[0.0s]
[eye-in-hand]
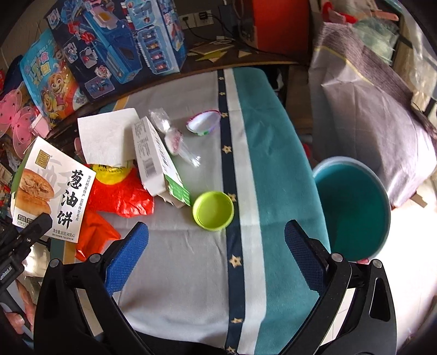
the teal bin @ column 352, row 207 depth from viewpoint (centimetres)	35
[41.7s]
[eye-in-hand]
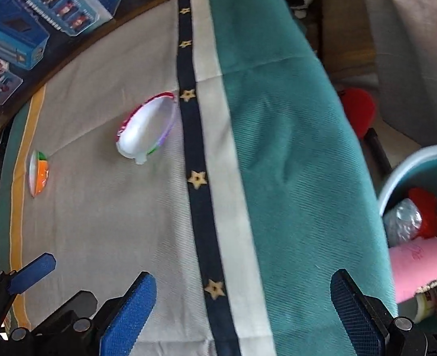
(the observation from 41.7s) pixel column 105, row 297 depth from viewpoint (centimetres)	21
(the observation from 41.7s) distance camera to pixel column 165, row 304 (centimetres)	19
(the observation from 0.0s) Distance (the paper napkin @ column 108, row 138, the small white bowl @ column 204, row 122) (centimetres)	19
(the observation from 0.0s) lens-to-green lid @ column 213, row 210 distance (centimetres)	24
